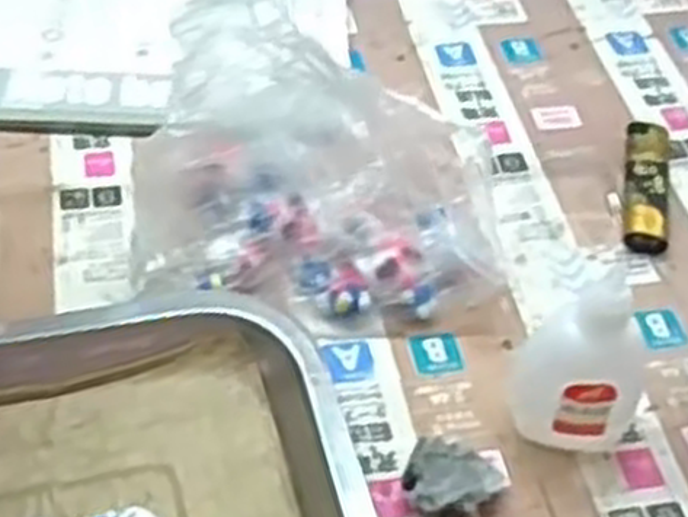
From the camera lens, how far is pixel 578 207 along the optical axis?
0.531m

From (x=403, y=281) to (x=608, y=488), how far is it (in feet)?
0.363

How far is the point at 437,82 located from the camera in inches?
22.92

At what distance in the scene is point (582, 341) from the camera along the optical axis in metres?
0.406

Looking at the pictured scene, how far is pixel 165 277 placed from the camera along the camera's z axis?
45.2cm

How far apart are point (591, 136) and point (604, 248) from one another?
0.236ft

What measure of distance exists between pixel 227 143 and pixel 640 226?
0.185m

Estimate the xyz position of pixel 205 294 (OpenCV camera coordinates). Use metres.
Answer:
(-0.054, 0.014, 0.446)

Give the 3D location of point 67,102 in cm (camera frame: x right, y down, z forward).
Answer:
(-13.2, -7.4, 53.8)

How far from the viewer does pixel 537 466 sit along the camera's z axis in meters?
0.436

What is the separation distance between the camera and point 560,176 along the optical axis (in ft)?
1.782

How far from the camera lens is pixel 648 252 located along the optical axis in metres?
0.510

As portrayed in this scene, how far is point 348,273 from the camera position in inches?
18.64

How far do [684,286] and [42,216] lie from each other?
0.919ft

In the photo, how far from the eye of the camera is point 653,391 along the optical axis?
1.522 ft

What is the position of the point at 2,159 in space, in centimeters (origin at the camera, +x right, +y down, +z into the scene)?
(-15.8, -4.6, 52.2)

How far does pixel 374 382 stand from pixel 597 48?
256 millimetres
